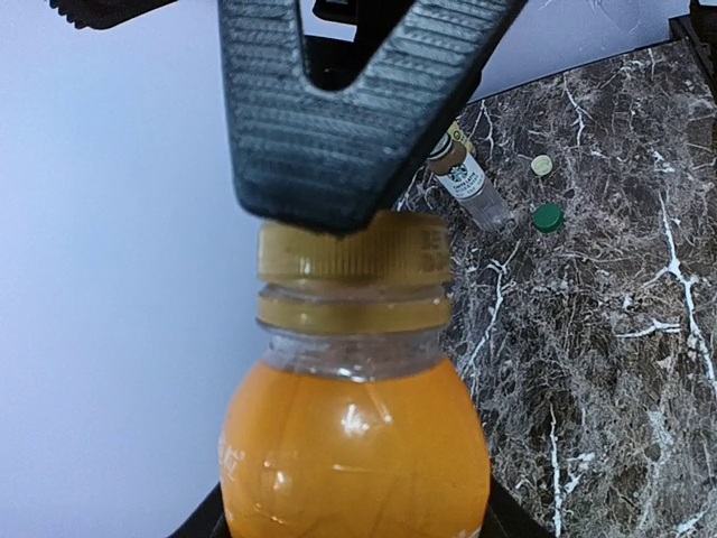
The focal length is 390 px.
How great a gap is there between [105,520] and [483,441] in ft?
2.17

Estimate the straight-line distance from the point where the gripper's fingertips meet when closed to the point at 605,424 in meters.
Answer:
0.32

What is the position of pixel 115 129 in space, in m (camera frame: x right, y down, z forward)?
(-0.386, -0.232, 0.526)

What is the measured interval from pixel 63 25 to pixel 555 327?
2.883 ft

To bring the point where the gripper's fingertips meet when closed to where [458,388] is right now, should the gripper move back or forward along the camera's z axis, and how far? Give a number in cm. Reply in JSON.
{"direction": "back", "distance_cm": 2.1}

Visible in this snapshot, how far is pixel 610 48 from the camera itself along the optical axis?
1.732 feet

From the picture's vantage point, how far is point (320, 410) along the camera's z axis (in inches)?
2.34

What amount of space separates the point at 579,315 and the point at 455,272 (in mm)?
195

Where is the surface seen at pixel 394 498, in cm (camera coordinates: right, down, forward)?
(0.7, 3.7, 5.5)

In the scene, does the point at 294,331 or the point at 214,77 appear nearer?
the point at 294,331

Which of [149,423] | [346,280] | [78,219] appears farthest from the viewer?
[149,423]

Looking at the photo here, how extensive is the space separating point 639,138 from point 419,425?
540 mm

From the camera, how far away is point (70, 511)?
401 millimetres

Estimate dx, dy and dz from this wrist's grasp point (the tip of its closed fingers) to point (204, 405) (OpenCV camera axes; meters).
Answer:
(-0.245, 0.172, 0.494)

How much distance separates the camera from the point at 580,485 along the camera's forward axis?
27.2 cm

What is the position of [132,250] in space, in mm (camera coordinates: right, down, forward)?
(-340, -31, 539)

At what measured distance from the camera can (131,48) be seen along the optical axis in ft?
1.77

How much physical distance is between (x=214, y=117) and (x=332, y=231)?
71.7 centimetres

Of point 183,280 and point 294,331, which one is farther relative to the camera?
point 183,280

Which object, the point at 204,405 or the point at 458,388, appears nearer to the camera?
the point at 458,388

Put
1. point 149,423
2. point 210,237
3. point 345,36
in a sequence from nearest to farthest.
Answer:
point 149,423
point 210,237
point 345,36

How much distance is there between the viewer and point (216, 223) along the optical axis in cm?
64.2

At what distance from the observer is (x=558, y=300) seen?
15.34 inches

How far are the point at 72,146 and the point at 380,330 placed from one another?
640mm

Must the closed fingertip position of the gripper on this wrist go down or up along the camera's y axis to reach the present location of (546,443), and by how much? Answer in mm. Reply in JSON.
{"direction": "down", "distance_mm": 117}

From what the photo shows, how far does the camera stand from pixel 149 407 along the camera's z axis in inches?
20.65

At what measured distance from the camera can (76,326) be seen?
1.529ft
